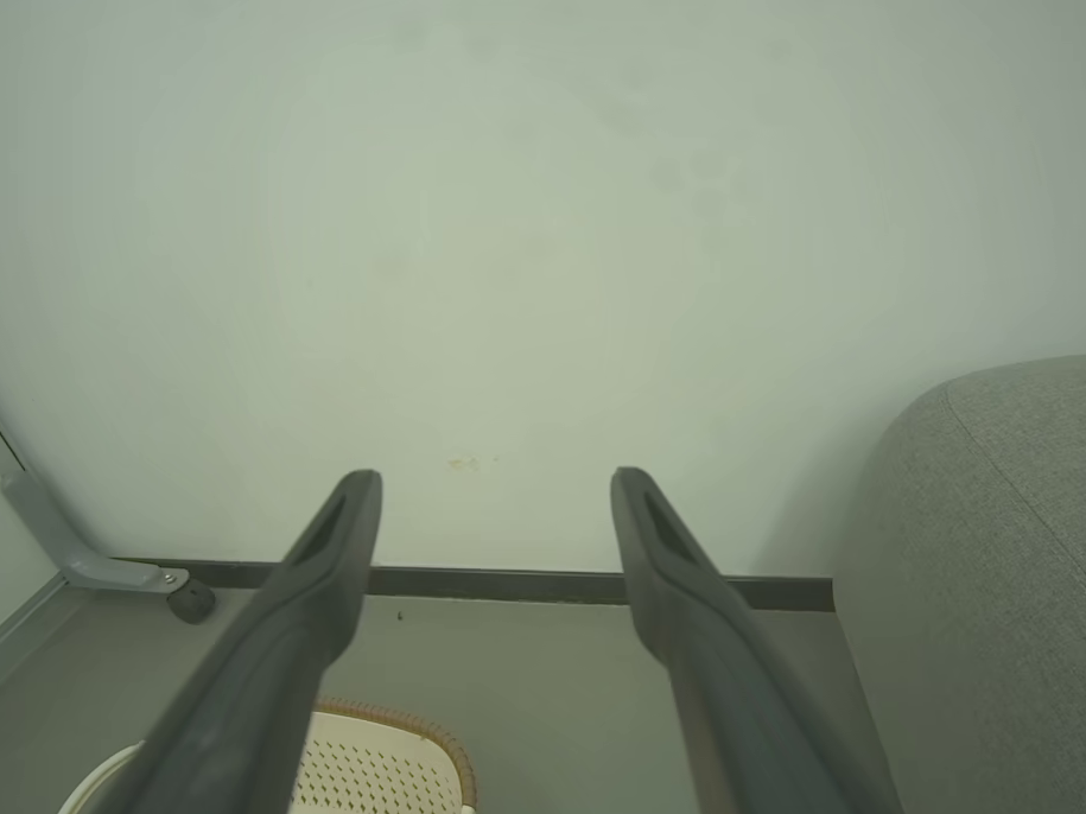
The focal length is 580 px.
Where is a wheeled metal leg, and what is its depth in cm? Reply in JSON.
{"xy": [99, 572], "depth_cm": 77.6}
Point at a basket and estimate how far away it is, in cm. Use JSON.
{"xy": [383, 792], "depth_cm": 50.1}
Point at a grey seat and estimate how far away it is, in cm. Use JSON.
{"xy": [1059, 570], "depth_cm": 26.2}
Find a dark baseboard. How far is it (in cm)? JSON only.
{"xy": [484, 584], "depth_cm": 71.7}
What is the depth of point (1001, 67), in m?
0.350
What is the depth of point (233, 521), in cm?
75.4
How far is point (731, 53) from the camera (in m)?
0.380
